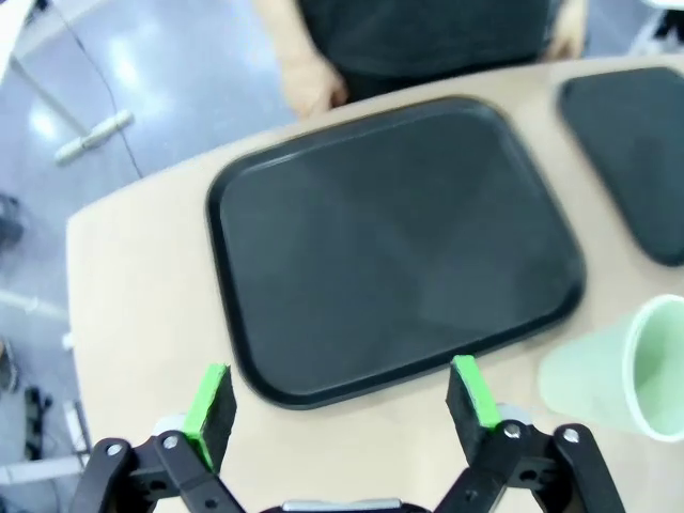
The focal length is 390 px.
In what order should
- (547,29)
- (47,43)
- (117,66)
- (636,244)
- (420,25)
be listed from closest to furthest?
(636,244) → (420,25) → (547,29) → (117,66) → (47,43)

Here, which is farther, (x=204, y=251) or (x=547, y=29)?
(x=547, y=29)

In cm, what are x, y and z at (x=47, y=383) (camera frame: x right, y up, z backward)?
(-124.5, -51.0, -125.0)

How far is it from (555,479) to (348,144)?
0.37 meters

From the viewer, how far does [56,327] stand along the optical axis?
1320mm

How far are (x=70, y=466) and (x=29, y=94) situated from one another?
7.796 ft

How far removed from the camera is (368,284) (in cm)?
35.3

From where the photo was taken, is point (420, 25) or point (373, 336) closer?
point (373, 336)

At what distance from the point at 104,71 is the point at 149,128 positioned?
733mm

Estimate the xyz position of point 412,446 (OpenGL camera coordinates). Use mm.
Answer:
(61, -159, -308)

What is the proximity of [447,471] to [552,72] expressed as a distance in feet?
1.64

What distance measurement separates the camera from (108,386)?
0.34m

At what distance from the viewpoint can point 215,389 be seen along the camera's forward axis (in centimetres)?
11.5

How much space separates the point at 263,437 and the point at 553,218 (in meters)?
0.35

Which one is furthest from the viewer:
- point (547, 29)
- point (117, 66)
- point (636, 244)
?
point (117, 66)

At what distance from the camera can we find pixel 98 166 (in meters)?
1.56

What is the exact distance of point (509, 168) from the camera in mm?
378

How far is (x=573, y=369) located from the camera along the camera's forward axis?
0.24 m

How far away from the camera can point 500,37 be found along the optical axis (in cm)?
40.3

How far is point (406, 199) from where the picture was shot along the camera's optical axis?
0.38m

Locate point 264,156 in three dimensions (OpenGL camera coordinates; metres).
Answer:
(-0.082, 0.114, -0.400)

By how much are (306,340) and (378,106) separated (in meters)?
0.26

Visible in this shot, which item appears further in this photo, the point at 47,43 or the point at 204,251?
the point at 47,43
